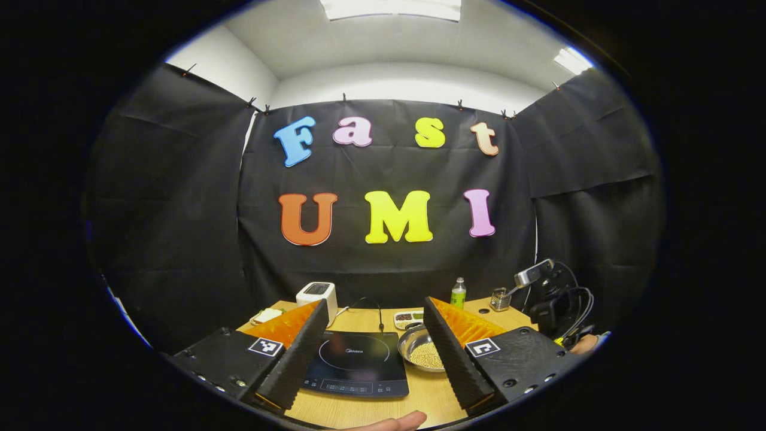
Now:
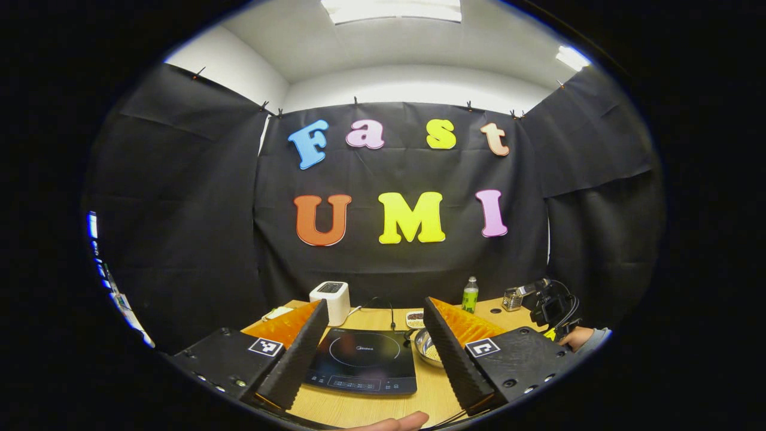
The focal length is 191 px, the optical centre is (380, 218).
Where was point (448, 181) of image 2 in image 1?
[436, 180]
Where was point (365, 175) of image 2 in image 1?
[352, 173]
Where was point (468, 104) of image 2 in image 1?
[459, 103]
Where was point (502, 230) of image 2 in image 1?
[490, 230]
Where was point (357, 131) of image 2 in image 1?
[344, 129]
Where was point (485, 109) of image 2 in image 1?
[475, 108]
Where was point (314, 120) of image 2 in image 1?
[301, 116]
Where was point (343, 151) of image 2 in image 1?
[329, 149]
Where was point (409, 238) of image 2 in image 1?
[396, 238]
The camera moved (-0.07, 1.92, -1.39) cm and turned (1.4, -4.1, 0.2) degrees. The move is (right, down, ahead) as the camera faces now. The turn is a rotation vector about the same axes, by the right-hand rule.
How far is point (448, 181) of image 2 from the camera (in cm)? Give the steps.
Same point in image 1: (436, 180)
Lens distortion: small
Corrected for the turn = (436, 180) rotated by (-1.4, 4.1, -0.2) degrees = (451, 184)
Parallax in x = 451 - 448 = 3 px, too small to triangulate
Depth ≈ 94.8 cm
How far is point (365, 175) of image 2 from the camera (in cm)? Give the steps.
Same point in image 1: (352, 173)
Lens distortion: too large to triangulate
Depth ≈ 97.8 cm
